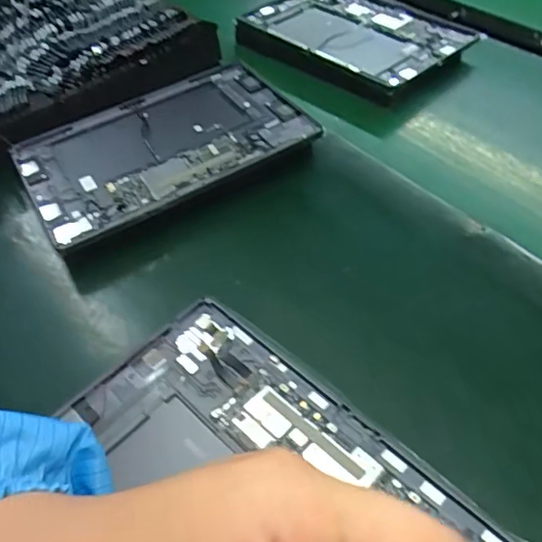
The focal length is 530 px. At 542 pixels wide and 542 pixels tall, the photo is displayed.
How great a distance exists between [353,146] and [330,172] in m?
0.072

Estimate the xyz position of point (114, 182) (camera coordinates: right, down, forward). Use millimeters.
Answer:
(-135, -77, 464)

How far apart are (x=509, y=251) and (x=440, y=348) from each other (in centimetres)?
10.4

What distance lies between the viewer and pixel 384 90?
555 millimetres

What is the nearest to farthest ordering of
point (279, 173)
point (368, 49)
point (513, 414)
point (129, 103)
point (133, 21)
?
point (513, 414)
point (279, 173)
point (129, 103)
point (133, 21)
point (368, 49)

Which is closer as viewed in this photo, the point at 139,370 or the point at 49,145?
the point at 139,370

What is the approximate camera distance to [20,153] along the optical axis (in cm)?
50.0

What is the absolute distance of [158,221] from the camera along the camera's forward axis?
447 millimetres

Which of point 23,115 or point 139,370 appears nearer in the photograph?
point 139,370

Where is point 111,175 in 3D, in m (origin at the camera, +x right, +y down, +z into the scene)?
(-0.142, -0.085, 0.477)

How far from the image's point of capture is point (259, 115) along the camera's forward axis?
51.8 cm

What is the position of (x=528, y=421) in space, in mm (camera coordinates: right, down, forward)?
(164, 96, 333)

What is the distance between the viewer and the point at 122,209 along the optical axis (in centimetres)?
44.2

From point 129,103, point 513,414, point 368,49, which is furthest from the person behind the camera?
point 368,49

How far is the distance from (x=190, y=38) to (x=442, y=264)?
0.375 metres

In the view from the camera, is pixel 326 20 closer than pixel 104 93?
No

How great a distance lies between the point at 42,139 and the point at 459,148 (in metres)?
0.403

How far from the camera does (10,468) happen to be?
6.74 inches

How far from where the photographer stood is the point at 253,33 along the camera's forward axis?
668mm

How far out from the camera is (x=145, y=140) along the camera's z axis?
19.31 inches

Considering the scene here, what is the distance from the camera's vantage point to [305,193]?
18.93 inches

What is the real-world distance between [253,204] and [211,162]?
0.052 metres

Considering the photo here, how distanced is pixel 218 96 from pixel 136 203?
172mm
